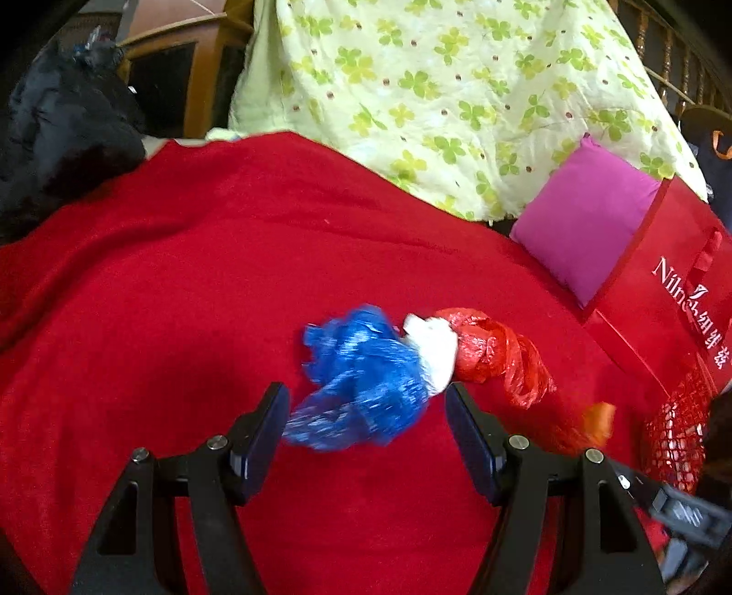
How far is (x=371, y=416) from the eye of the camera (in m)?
0.15

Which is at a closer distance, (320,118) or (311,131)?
(320,118)

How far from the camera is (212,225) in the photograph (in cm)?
32.3

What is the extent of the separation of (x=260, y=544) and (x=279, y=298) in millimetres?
207

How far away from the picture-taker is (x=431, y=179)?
671 millimetres

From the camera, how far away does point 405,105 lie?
2.117ft

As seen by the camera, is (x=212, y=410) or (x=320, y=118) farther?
(x=320, y=118)

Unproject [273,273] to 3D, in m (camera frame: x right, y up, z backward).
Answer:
(-0.095, 0.042, -0.280)

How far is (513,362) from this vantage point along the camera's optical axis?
0.19 metres

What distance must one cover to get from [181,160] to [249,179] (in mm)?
124

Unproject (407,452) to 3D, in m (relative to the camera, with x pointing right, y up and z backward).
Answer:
(0.029, -0.095, -0.175)

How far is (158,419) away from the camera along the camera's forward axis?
0.14 m

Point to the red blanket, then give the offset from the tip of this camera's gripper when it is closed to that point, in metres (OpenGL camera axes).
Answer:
(183, 284), offset (-0.180, 0.064, -0.105)

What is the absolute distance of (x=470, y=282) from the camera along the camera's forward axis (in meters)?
0.36

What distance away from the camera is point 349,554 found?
116 mm

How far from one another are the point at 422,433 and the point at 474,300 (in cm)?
20.5

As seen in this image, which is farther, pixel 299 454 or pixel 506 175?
pixel 506 175

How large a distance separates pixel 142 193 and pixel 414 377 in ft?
1.48

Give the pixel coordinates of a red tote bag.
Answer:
(664, 284)
